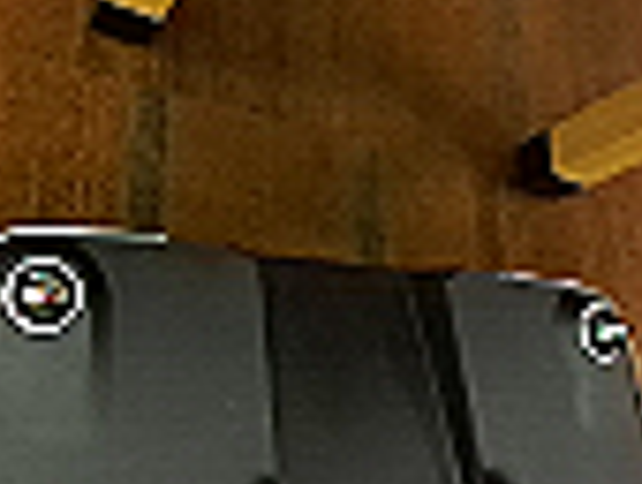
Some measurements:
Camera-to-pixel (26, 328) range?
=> 45.8 centimeters.
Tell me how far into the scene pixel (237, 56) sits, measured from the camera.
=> 96.8 centimeters.
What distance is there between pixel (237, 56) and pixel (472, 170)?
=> 42.1 centimeters.
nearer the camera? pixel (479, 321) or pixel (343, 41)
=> Pixel (479, 321).
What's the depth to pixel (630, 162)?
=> 105.9 centimeters.
